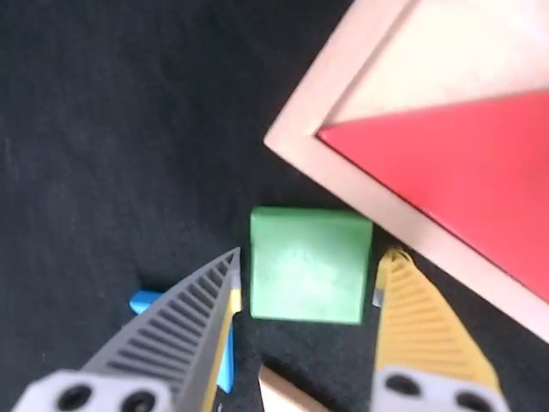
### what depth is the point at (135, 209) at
0.119m

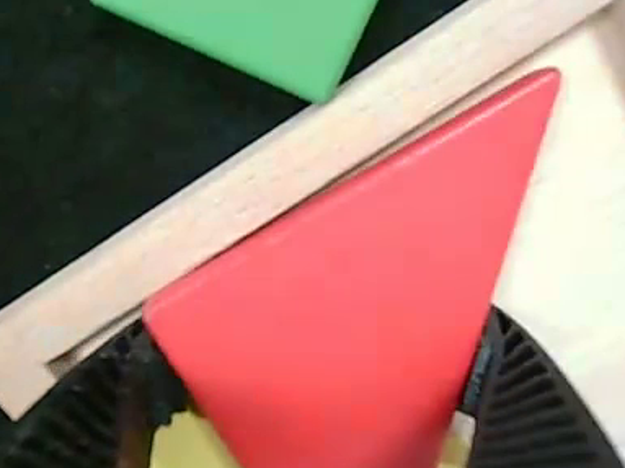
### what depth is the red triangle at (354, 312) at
0.119m

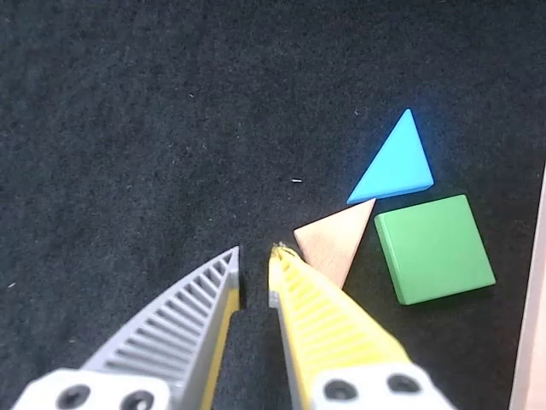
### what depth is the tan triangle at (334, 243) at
0.145m

